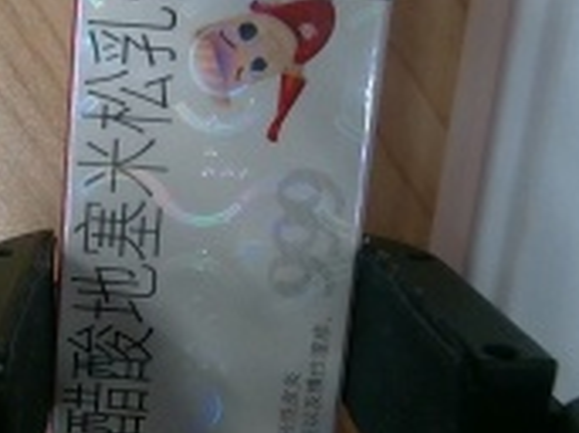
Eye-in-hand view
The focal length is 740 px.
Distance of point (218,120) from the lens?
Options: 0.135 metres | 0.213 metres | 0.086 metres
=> 0.086 metres
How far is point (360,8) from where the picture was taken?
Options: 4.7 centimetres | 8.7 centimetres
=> 8.7 centimetres
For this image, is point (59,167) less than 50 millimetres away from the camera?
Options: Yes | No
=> No
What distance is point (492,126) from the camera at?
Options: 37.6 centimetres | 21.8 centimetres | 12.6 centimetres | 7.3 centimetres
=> 12.6 centimetres
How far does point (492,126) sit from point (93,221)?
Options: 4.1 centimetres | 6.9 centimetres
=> 6.9 centimetres
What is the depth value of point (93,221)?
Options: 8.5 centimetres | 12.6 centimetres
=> 8.5 centimetres
